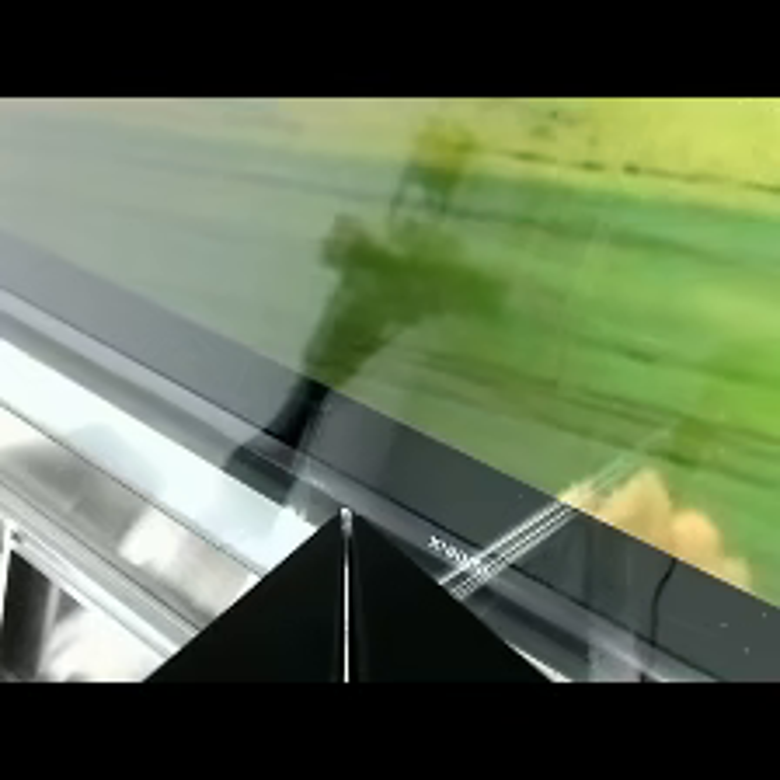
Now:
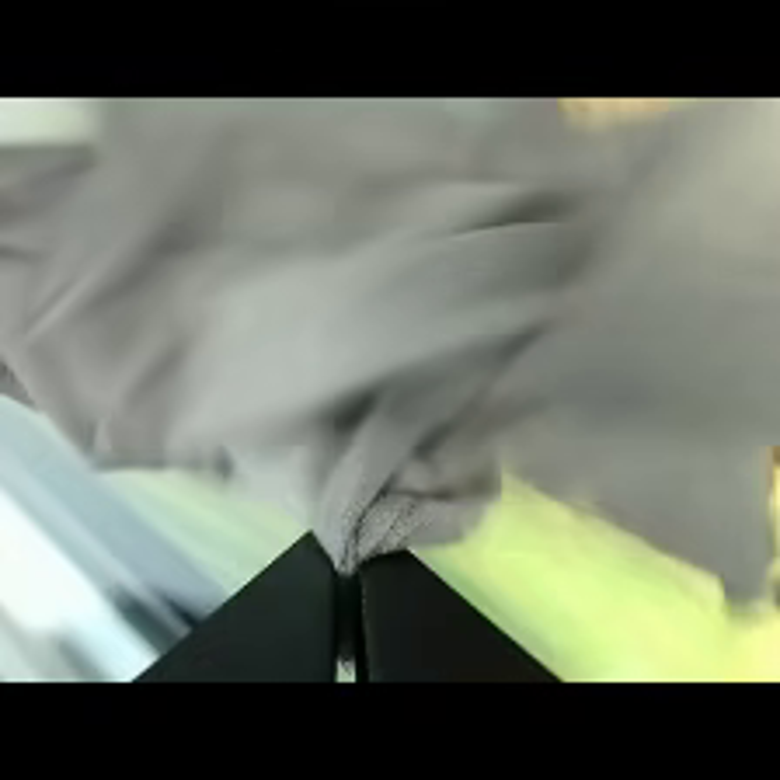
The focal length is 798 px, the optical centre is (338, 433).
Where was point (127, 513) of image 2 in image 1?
[61, 269]
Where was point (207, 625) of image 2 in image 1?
on the gripper
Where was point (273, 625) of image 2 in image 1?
on the gripper
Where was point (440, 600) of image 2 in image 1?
on the gripper
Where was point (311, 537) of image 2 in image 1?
on the gripper
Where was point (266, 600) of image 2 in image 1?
on the gripper
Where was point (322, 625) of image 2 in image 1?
on the gripper
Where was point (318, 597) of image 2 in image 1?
on the gripper
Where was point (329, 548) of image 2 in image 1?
on the gripper
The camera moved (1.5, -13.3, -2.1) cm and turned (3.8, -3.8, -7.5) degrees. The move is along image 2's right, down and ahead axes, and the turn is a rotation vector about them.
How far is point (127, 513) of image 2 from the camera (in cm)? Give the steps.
Same point in image 1: (61, 269)
Lens distortion: small
With the camera's turn undone = (61, 269) rotated by (-3.8, 3.8, 7.5) degrees = (141, 296)
Shift in y = 296 − 513 = -217 px
Pixels from centre = 296 − 433 = -137 px
Depth = (focal length × move down − pixels from centre × move ahead) ÷ shift = (798 × (-13.3) − (-137) × (-2.1)) ÷ (-217) = (-10613.4 − 287.7) ÷ (-217) = -10901.1 ÷ (-217) = 50.2 cm
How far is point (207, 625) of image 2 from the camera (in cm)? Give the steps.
Same point in image 1: it moves with the camera, so can't triangulate
Estimated depth ≈ 11.5 cm
